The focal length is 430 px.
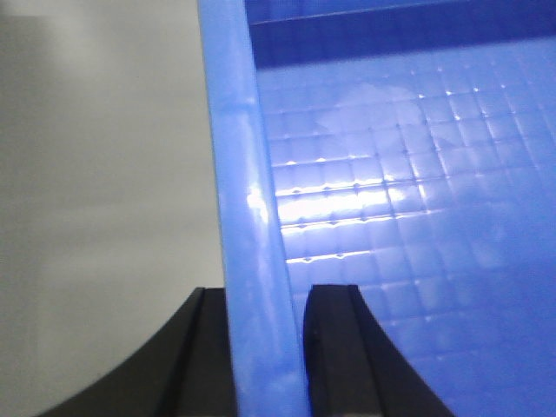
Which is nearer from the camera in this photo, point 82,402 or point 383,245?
point 82,402

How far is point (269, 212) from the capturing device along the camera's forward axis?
138 millimetres

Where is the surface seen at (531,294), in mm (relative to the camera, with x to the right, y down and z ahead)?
(156, 63, 256)

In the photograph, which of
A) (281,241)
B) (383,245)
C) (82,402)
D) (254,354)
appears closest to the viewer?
(82,402)

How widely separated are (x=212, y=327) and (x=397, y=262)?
18.7 centimetres

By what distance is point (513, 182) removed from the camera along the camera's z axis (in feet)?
0.930

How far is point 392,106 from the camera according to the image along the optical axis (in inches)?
11.76

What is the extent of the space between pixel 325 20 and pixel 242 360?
28.3 centimetres

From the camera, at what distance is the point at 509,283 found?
0.850 feet

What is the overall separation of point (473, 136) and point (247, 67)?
19.8cm

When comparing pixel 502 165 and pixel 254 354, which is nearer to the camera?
pixel 254 354

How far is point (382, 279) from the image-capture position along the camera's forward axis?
25.4 centimetres

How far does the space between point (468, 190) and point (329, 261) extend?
10.5 cm

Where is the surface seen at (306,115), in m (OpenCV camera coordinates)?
(0.026, -0.051, 0.292)

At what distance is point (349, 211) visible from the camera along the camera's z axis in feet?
0.887

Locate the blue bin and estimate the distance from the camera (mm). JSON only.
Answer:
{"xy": [407, 175], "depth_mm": 282}

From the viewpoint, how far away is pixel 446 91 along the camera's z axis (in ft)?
1.004

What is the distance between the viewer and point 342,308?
96mm
